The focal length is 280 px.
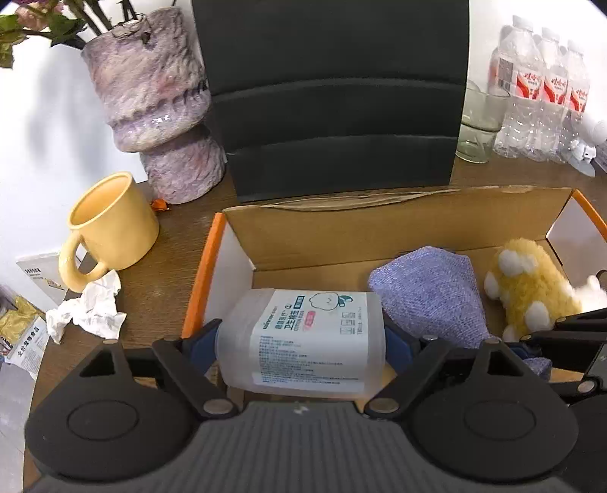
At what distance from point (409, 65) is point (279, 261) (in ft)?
0.73

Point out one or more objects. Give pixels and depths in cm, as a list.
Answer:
- plastic tub (304, 338): 13.2 cm
- box (213, 266): 17.3 cm
- wooden tabletop (171, 247): 29.4 cm
- yellow mug (110, 224): 24.1 cm

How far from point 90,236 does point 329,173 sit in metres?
0.27

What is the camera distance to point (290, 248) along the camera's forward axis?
0.757ft

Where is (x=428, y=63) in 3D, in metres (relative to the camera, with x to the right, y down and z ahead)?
(0.119, -0.180, 0.204)

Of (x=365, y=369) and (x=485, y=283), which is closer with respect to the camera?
(x=365, y=369)

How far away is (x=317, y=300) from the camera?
0.15 meters

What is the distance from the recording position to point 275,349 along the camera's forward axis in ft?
0.43

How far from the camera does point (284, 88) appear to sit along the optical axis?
234mm

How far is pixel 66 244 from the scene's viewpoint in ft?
0.72

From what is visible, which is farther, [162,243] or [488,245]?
[162,243]

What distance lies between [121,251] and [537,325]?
1.228 feet

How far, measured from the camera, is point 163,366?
7.6cm

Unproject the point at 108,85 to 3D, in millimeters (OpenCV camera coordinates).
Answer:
(-199, -174, 201)

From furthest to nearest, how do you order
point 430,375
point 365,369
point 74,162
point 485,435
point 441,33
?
point 74,162 > point 441,33 > point 365,369 > point 430,375 > point 485,435

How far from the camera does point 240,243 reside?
0.23 m

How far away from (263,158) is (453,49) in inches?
9.00

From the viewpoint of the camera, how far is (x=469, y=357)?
0.08m
